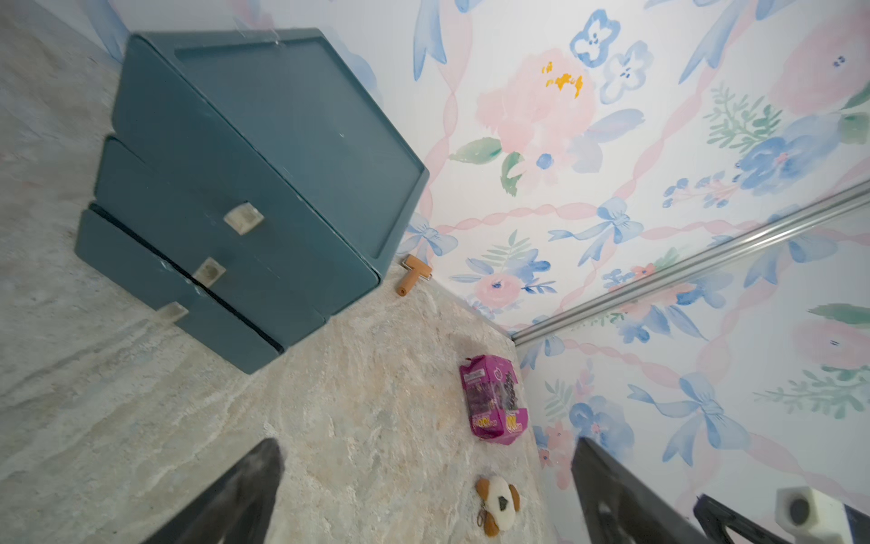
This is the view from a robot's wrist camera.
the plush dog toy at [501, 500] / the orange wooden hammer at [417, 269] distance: 0.426 m
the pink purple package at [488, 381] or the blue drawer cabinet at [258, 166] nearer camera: the blue drawer cabinet
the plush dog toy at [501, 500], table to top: 0.033 m
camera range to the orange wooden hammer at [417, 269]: 0.658 m
